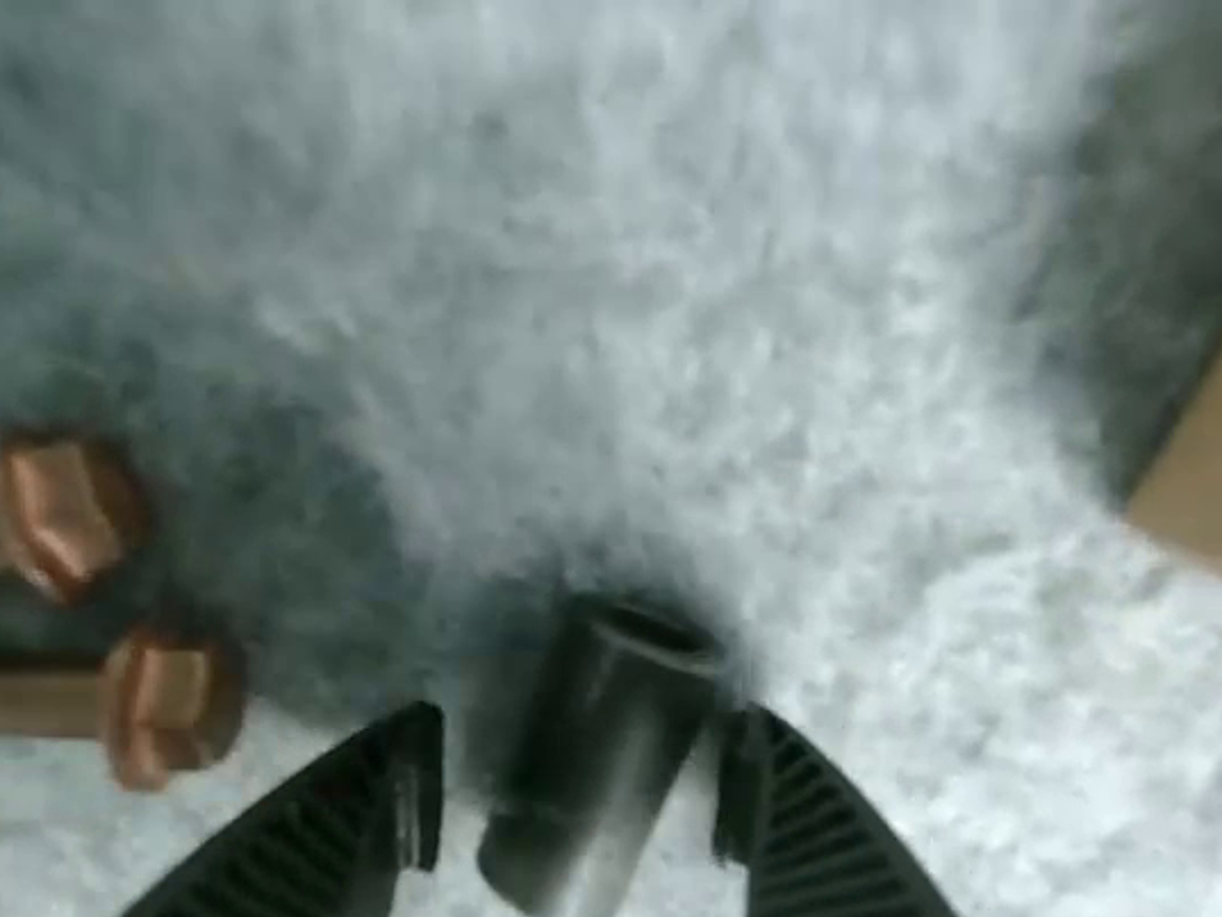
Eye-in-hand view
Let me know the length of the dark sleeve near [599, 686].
36 mm
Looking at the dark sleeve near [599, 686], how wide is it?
17 mm
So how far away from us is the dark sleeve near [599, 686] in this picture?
107 mm
